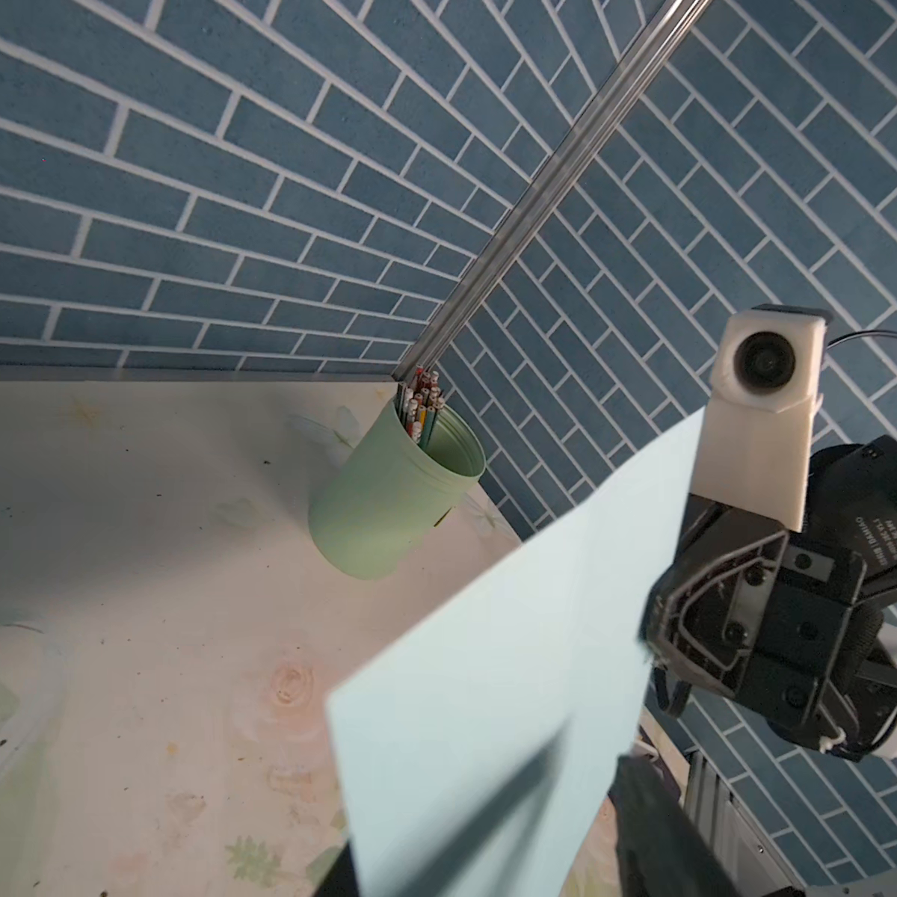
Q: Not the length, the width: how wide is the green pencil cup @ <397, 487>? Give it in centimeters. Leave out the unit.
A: 9.7
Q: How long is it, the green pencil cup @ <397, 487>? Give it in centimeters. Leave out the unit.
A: 18.2
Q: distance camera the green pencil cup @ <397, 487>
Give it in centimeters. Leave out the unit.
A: 44.1
